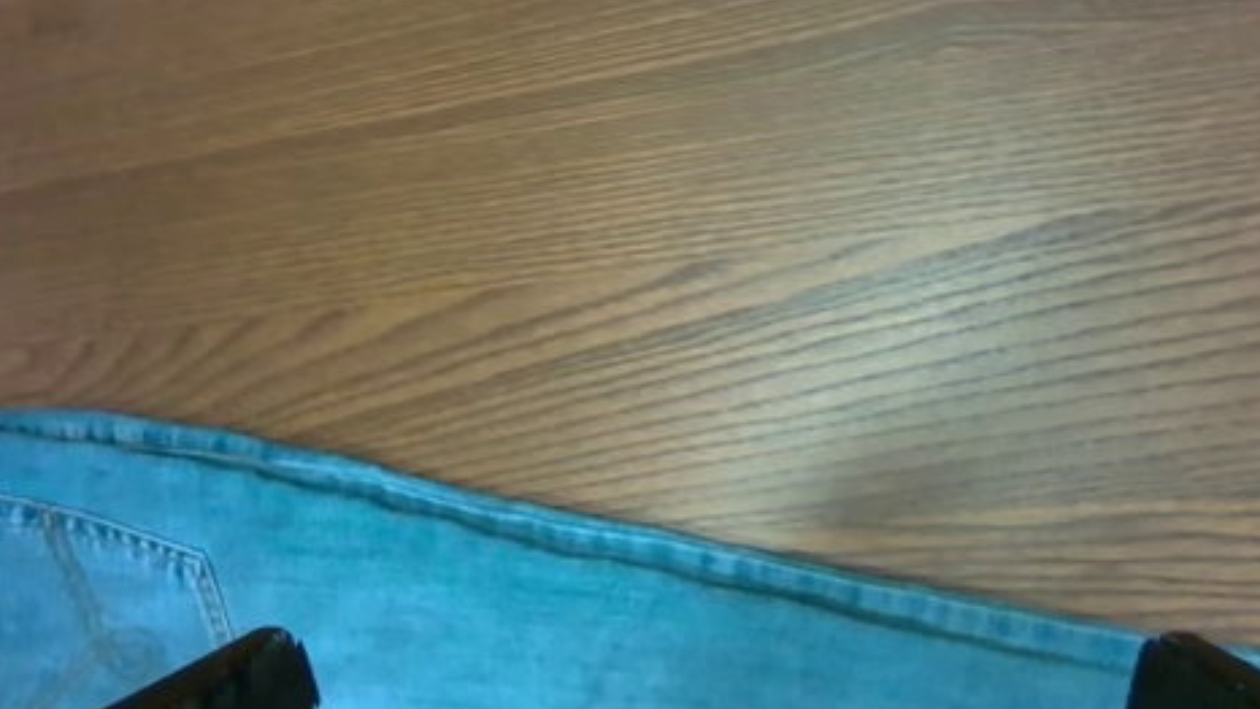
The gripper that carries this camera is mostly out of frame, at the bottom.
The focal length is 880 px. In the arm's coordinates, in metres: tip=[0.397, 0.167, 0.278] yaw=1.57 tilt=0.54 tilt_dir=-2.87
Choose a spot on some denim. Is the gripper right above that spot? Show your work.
Denim: pixel (604, 683)
Going straight down, the gripper lands at: (831, 497)
Offset right in the image ≈ -0.100 m
Offset up in the image ≈ -0.082 m
Image right, in the arm's axes = (cos(yaw), sin(yaw)) = (cos(1.57), sin(1.57)) = (0.001, 1.000)
Image up, in the arm's axes = (-sin(yaw), cos(yaw)) = (-1.000, 0.001)
Move = offset right × image right + offset up × image up = -0.100 × (0.001, 1.000) + (-0.082) × (-1.000, 0.001) = (0.082, -0.100) m
Target = tip + move = (0.397, 0.167) + (0.082, -0.100) = (0.479, 0.067) m
Length of the move = √(0.082² + (-0.100)²) = 0.129 m
Lined up (within 0.02 m)? 0.129 ≥ 0.02, so no
